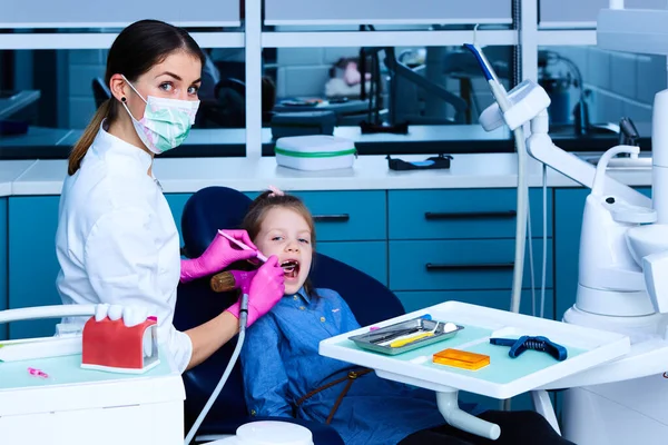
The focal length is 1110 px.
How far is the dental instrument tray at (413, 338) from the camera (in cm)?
213.6
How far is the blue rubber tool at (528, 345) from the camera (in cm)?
205.5
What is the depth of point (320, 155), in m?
3.61
